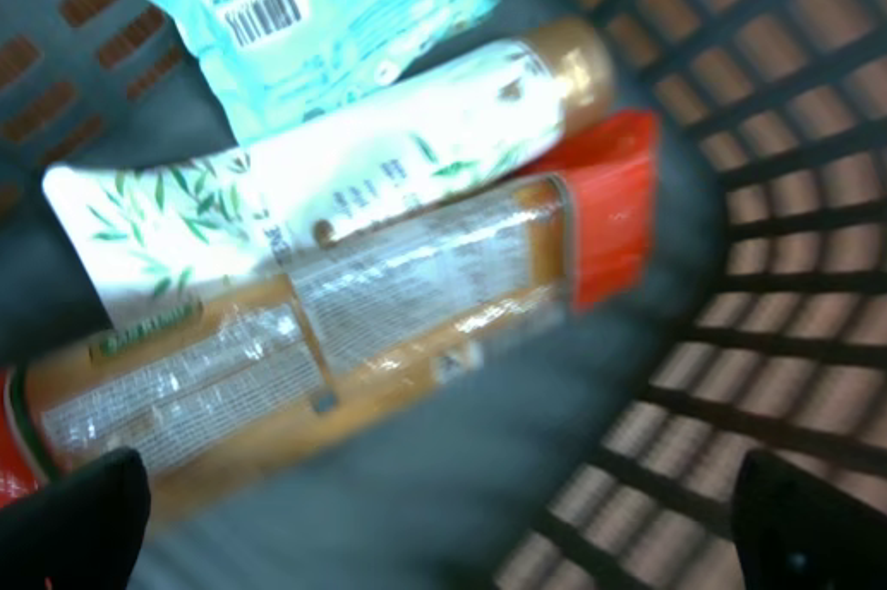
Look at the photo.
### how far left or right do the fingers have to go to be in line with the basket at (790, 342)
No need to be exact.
Probably 14 centimeters to the right.

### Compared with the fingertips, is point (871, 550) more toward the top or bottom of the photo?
Point (871, 550) is closer to the bottom edge than the fingertips.

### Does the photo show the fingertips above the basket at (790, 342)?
No.

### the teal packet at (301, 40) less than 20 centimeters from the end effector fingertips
yes

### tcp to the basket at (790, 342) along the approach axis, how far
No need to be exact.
Roughly 11 centimeters.

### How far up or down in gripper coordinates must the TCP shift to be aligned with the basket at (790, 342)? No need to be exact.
It's 4 centimeters down.

